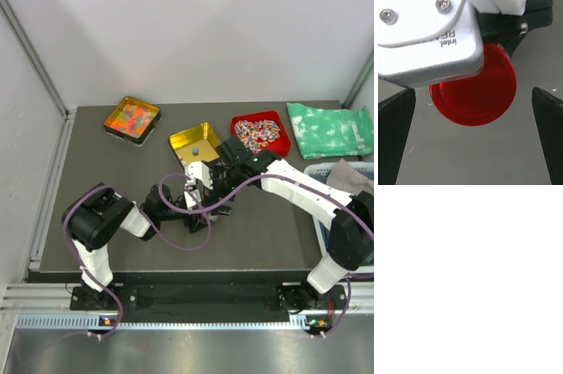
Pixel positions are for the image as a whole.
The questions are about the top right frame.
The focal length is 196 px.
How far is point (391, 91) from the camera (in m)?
0.27
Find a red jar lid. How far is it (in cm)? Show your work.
Pixel: (478, 100)
Edges: (444, 116), (512, 66)
Size in the image = sqrt((512 - 444)^2 + (116 - 66)^2) = 84 px
True size: about 6.3 cm
Depth = focal length * true size / size in the image = 196 * 6.3 / 84 = 14.7 cm
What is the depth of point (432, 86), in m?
0.14
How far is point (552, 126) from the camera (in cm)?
10.9
